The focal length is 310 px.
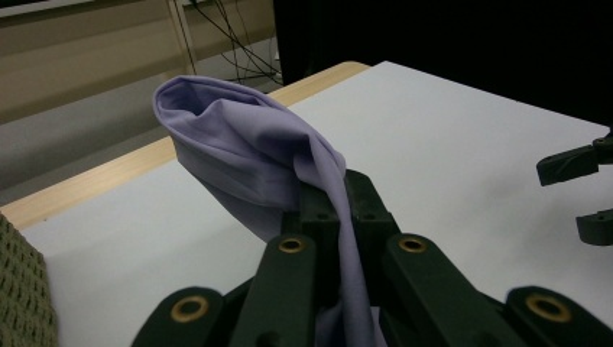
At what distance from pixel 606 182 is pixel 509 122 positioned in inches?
5.37

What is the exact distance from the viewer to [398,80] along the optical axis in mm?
563

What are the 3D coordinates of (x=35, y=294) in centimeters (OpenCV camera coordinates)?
(-21.5, 9.6, 24.8)

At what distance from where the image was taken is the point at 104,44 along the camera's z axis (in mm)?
1356

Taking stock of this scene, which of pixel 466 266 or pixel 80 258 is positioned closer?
pixel 466 266

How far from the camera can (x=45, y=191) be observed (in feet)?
1.368

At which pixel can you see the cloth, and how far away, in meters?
[253,156], 0.112 meters

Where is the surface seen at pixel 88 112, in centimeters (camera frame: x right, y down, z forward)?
(-140.2, -40.2, 201.1)

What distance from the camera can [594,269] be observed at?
26.6cm

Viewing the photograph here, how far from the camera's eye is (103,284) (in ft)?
0.923

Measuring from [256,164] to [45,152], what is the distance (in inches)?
82.65

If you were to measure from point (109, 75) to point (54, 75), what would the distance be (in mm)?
202

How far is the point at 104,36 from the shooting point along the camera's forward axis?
1342 mm

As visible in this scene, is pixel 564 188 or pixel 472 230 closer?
pixel 472 230

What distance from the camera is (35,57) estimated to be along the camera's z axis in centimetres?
123.4

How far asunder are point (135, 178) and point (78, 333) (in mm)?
193

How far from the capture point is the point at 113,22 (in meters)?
1.334

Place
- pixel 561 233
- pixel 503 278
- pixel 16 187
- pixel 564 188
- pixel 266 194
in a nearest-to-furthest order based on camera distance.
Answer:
pixel 266 194 → pixel 503 278 → pixel 561 233 → pixel 564 188 → pixel 16 187
